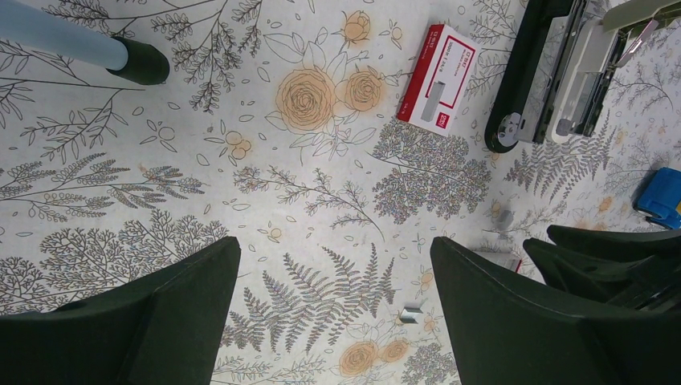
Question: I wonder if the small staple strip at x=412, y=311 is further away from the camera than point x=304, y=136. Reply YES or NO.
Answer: YES.

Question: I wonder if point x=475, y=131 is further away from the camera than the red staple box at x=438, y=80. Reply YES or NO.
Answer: YES.

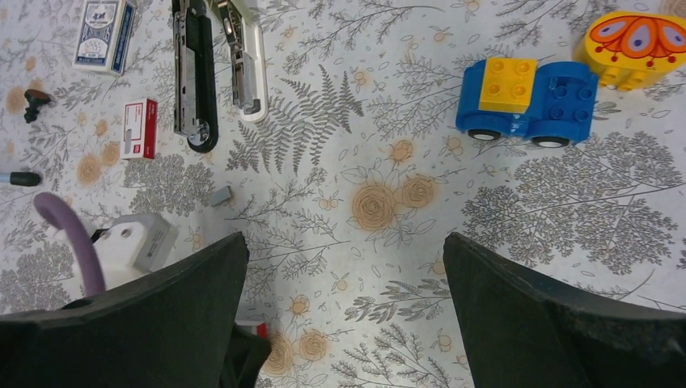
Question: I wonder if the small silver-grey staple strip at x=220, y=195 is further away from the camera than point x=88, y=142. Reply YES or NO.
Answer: NO.

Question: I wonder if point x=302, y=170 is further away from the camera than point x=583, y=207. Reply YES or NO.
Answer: YES.

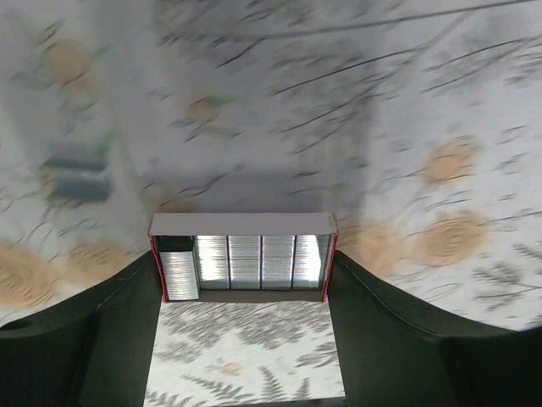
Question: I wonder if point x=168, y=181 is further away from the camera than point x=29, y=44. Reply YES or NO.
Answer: YES.

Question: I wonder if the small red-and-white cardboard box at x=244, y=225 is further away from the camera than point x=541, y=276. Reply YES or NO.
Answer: NO.

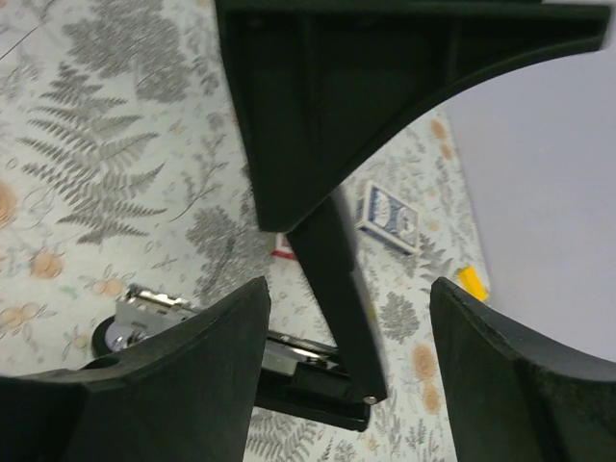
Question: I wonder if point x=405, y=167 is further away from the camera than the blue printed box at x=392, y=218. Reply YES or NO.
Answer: YES.

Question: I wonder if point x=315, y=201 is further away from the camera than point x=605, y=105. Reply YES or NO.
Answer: NO.

